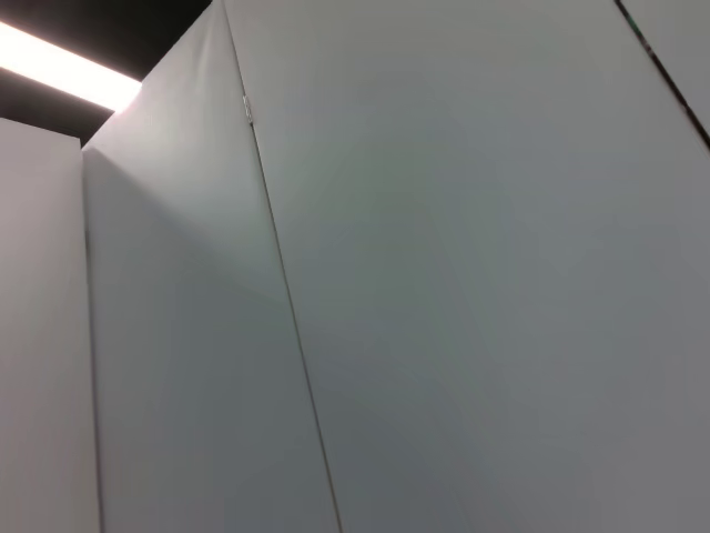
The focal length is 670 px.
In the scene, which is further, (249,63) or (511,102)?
(249,63)

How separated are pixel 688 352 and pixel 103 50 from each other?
3259 millimetres

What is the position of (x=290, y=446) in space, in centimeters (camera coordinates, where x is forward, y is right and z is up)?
(65.3, -7.0, -17.3)

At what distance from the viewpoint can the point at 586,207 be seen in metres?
0.503

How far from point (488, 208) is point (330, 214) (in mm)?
189

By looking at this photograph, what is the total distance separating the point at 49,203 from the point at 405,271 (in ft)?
2.149

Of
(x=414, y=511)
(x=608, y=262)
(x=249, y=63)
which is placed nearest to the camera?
(x=608, y=262)

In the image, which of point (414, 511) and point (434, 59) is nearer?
point (414, 511)

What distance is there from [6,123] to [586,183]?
889 mm

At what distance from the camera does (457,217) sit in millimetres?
579

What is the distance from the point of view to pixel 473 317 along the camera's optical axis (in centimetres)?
54.7

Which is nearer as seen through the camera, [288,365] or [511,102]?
[511,102]

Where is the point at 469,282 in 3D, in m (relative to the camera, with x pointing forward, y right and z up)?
(0.557, 0.089, -0.012)

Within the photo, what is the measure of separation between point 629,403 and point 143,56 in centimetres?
328.7

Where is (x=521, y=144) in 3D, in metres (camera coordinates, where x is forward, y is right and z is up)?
(0.552, 0.131, 0.101)

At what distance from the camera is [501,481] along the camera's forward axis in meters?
0.500

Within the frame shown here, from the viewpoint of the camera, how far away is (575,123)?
52.4cm

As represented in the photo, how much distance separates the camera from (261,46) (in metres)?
0.844

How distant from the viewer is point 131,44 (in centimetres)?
321.4

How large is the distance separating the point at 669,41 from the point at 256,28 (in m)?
0.532

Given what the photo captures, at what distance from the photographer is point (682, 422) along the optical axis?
42.9cm

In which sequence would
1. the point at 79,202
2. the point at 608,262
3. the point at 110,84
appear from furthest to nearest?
the point at 110,84, the point at 79,202, the point at 608,262

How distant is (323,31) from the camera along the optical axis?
766 mm
